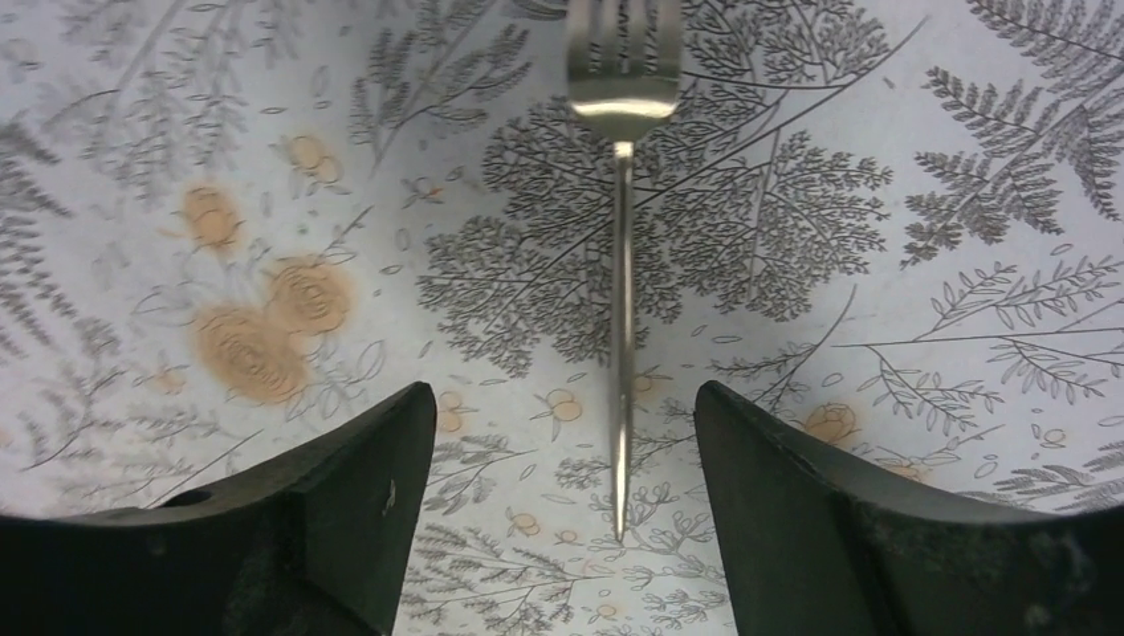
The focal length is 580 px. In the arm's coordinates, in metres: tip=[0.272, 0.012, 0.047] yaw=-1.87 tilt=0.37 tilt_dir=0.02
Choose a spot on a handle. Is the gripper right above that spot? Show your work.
Handle: at (622, 337)
Spot straight below the gripper: (582, 310)
Gap right in the picture ≈ 0.014 m
Gap up in the picture ≈ -0.008 m
Picture right, in the arm's axes = (cos(yaw), sin(yaw)) = (cos(-1.87), sin(-1.87)) = (-0.295, -0.956)
Picture up, in the arm's axes = (-sin(yaw), cos(yaw)) = (0.956, -0.295)
Move = gap right × picture right + gap up × picture up = 0.014 × (-0.295, -0.956) + (-0.008) × (0.956, -0.295) = (-0.012, -0.011) m
Target = tip + move = (0.272, 0.012) + (-0.012, -0.011) = (0.260, 0.001) m
Distance to move = √((-0.012)² + (-0.011)²) = 0.016 m
Lined up (within 0.02 m)? 0.016 < 0.02, so yes
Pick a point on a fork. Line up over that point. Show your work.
Fork: at (622, 86)
Spot straight below the gripper: (582, 310)
Gap right in the picture ≈ 0.011 m
Gap up in the picture ≈ 0.072 m
Picture right, in the arm's axes = (cos(yaw), sin(yaw)) = (cos(-1.87), sin(-1.87)) = (-0.295, -0.956)
Picture up, in the arm's axes = (-sin(yaw), cos(yaw)) = (0.956, -0.295)
Move = gap right × picture right + gap up × picture up = 0.011 × (-0.295, -0.956) + 0.072 × (0.956, -0.295) = (0.066, -0.032) m
Target = tip + move = (0.272, 0.012) + (0.066, -0.032) = (0.338, -0.020) m
Distance to move = √(0.066² + (-0.032)²) = 0.073 m
Lined up to begin with (within 0.02 m)? 0.073 ≥ 0.02, so no
